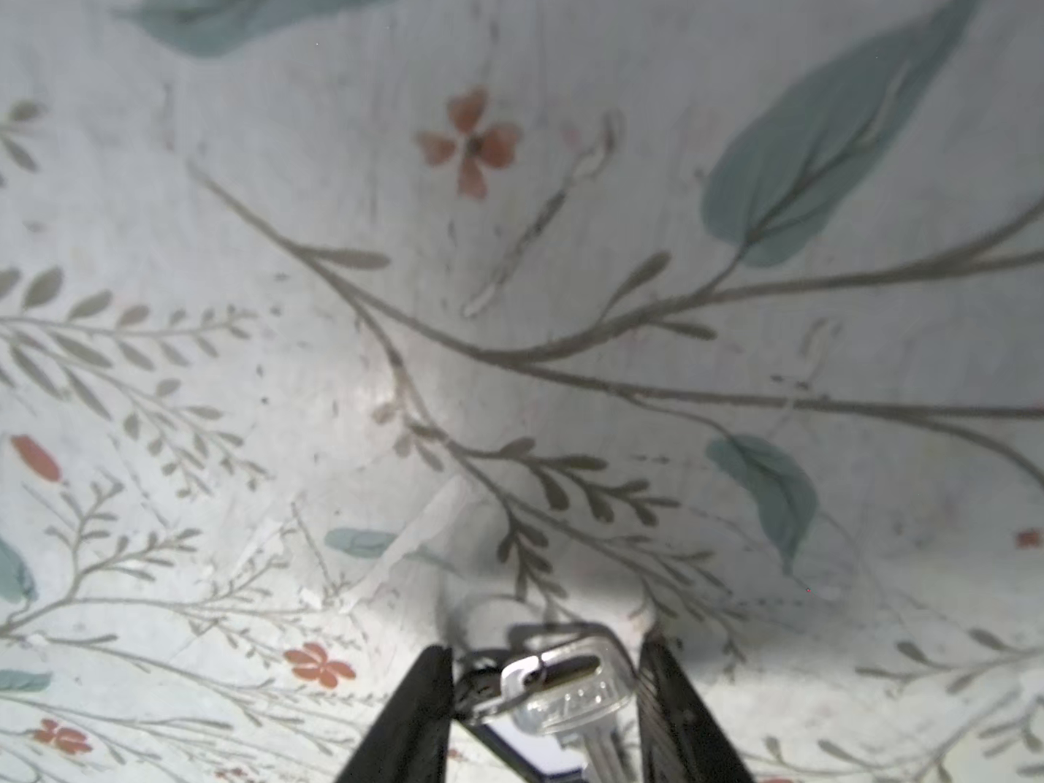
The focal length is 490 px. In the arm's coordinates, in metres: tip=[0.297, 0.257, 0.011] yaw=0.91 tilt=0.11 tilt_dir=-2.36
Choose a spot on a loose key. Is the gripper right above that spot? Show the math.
Loose key: pixel (568, 696)
Spot straight below the gripper: (541, 666)
Error right in the picture ≈ 0.005 m
Error up in the picture ≈ -0.006 m
Picture right, in the arm's axes = (cos(yaw), sin(yaw)) = (cos(0.91), sin(0.91)) = (0.614, 0.790)
Picture up, in the arm's axes = (-sin(yaw), cos(yaw)) = (-0.790, 0.614)
Move = error right × picture right + error up × picture up = 0.005 × (0.614, 0.790) + (-0.006) × (-0.790, 0.614) = (0.008, 0.000) m
Goal = tip + move = (0.297, 0.257) + (0.008, 0.000) = (0.305, 0.257) m
Distance to move = √(0.008² + 0.000²) = 0.008 m
Lined up (within 0.02 m)? 0.008 < 0.02, so yes
